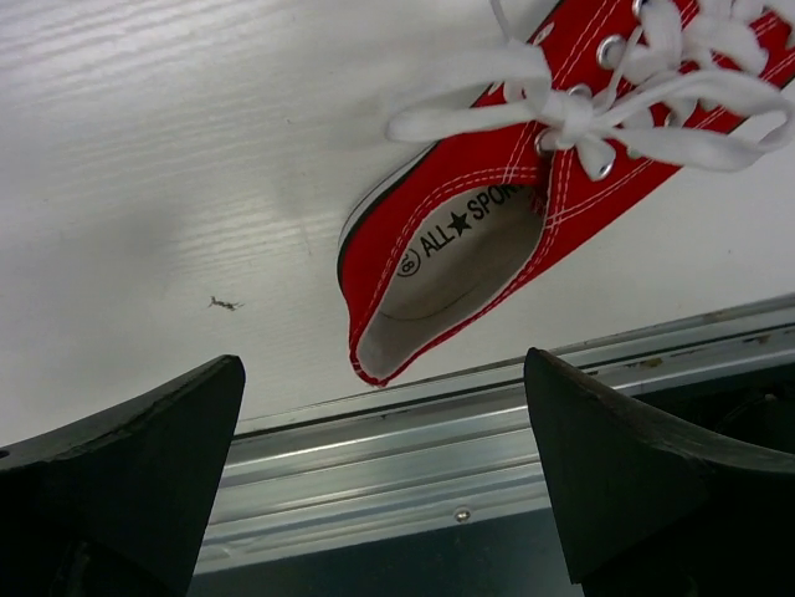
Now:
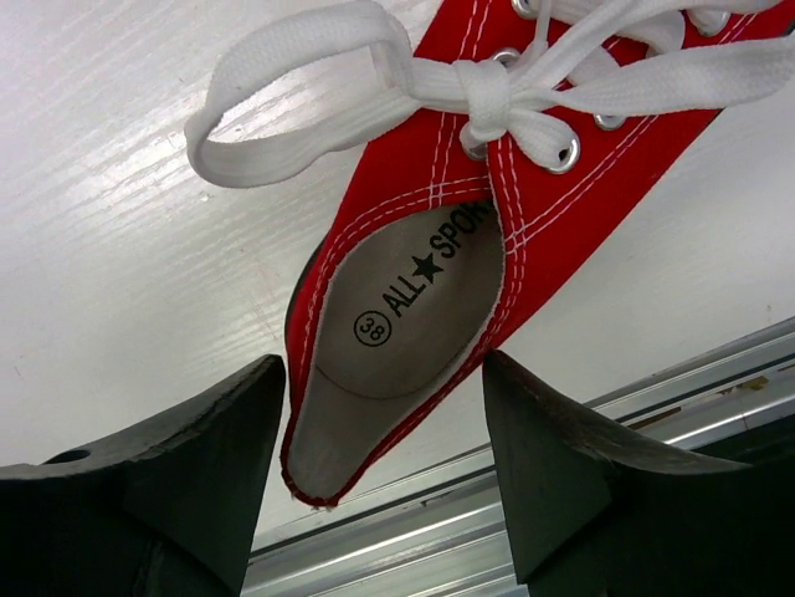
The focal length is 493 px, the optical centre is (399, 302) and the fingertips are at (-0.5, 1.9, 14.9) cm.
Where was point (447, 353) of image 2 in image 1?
[457, 291]
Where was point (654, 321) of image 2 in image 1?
[599, 301]
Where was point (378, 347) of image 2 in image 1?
[406, 278]
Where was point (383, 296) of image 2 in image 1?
[420, 239]
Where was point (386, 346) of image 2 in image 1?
[412, 278]
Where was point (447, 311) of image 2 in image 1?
[468, 259]
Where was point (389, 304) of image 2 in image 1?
[423, 245]
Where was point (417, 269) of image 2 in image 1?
[452, 223]
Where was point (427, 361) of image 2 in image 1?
[440, 296]
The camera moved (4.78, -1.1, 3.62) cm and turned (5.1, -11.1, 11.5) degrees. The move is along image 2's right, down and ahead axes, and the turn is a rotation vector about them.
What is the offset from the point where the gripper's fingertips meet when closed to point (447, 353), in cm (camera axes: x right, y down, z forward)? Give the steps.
In image 1: (457, 291)
Lens distortion: small
Without the rotation = (457, 291) rotated by (-5.1, 11.1, -11.5) degrees = (558, 314)
Shift in x = 558 − 447 = 111 px
Pixels from centre = 558 − 399 = 159 px
Depth = (focal length × move right − pixels from centre × move ahead) ÷ shift = (493 × 4.78 − 159 × 3.62) ÷ 111 = (2356.54 − 575.58) ÷ 111 = 1780.96 ÷ 111 = 16.0 cm
Right of the camera = (x − centre x) × depth ÷ focal length = (447 − 399) × 16.0 ÷ 493 = 1.6 cm
Down from the camera = (y − centre y) × depth ÷ focal length = (353 − 302) × 16.0 ÷ 493 = 1.7 cm
From the fingertips = (right, down, depth) − fingertips = (1.6, 1.7, 16.0) − (-0.5, 1.9, 14.9) = (2.1, -0.2, 1.1) cm
Between the fingers? maybe
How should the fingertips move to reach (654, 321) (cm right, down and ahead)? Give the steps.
In image 1: (599, 301)
Lens distortion: small
Without the rotation = (599, 301) rotated by (-5.1, 11.1, -11.5) degrees = (721, 293)
Shift in x = 721 − 654 = 67 px
Pixels from centre = 721 − 399 = 322 px
Depth = (focal length × move right − pixels from centre × move ahead) ÷ shift = (493 × 4.78 − 322 × 3.62) ÷ 67 = (2356.54 − 1165.64) ÷ 67 = 1190.9 ÷ 67 = 17.8 cm
Right of the camera = (x − centre x) × depth ÷ focal length = (654 − 399) × 17.8 ÷ 493 = 9.2 cm
Down from the camera = (y − centre y) × depth ÷ focal length = (321 − 302) × 17.8 ÷ 493 = 0.7 cm
From the fingertips = (right, down, depth) − fingertips = (9.2, 0.7, 17.8) − (-0.5, 1.9, 14.9) = (9.7, -1.2, 2.9) cm
Between the fingers? no
